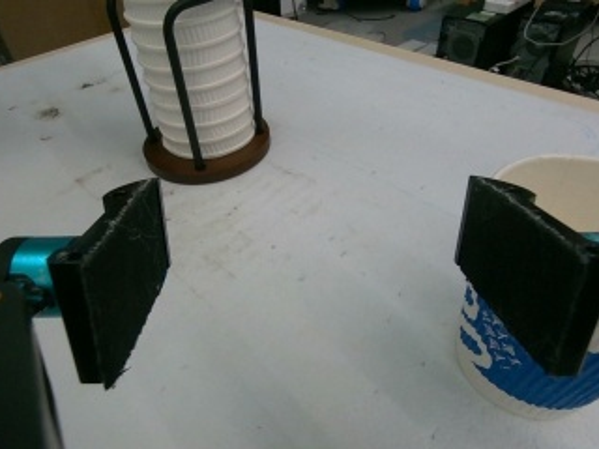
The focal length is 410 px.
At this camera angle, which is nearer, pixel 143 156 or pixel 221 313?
pixel 221 313

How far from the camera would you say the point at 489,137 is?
34.4 centimetres

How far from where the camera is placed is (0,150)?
0.360 metres

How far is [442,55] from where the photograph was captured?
154.7cm

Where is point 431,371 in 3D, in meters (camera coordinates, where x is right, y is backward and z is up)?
(0.063, -0.196, -0.070)

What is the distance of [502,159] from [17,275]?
328mm

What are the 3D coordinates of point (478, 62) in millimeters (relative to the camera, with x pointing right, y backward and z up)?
(643, -1490, 585)

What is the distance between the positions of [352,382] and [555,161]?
0.420 ft

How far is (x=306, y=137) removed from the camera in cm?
35.5

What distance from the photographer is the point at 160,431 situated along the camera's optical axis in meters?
0.179

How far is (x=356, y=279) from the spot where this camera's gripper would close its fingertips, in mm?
131

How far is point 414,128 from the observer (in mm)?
360

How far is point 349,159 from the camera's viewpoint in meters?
0.327

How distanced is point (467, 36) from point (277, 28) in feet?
3.746

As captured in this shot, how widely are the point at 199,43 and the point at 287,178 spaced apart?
0.112 m

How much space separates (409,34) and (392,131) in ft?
7.619

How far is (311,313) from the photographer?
0.222 meters

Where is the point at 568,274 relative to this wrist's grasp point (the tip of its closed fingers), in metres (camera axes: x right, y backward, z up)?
(0.044, 0.039, -0.002)

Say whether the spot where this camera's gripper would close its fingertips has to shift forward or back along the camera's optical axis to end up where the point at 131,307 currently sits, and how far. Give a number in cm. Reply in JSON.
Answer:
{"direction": "back", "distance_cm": 2.8}

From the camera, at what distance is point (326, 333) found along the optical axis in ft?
0.698

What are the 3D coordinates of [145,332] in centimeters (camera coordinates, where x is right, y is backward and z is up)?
(-8.3, -21.6, -5.8)

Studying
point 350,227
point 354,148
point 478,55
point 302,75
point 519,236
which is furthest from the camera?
point 478,55

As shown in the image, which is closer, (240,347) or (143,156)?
(240,347)

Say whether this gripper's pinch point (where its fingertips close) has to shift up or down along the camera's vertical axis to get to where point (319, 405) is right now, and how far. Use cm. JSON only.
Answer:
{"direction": "down", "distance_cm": 7.6}

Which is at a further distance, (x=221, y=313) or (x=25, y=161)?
(x=25, y=161)

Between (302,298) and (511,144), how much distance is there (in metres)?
0.226

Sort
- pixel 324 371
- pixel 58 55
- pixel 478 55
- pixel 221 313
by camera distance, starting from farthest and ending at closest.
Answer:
pixel 478 55 → pixel 58 55 → pixel 221 313 → pixel 324 371
